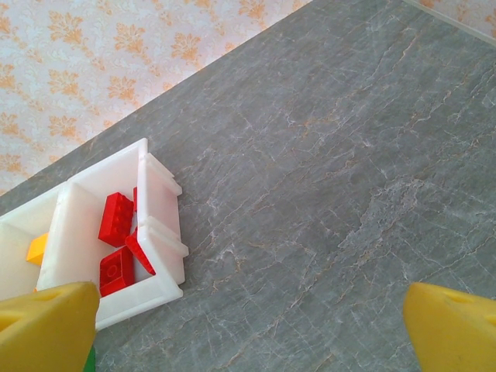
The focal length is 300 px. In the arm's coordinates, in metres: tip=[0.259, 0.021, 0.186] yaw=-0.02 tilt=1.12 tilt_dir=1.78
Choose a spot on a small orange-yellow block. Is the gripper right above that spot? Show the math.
Small orange-yellow block: at (36, 248)
Going straight down, the gripper lands at: (354, 355)
Gap right in the picture ≈ -0.382 m
Gap up in the picture ≈ 0.139 m
Picture right, in the arm's axes = (cos(yaw), sin(yaw)) = (cos(-0.02), sin(-0.02)) = (1.000, -0.020)
Picture up, in the arm's axes = (-sin(yaw), cos(yaw)) = (0.020, 1.000)
Move = gap right × picture right + gap up × picture up = -0.382 × (1.000, -0.020) + 0.139 × (0.020, 1.000) = (-0.379, 0.147) m
Target = tip + move = (0.259, 0.021) + (-0.379, 0.147) = (-0.120, 0.168) m
Distance to move = √((-0.379)² + 0.147²) = 0.407 m
Lined up (within 0.02 m)? 0.407 ≥ 0.02, so no
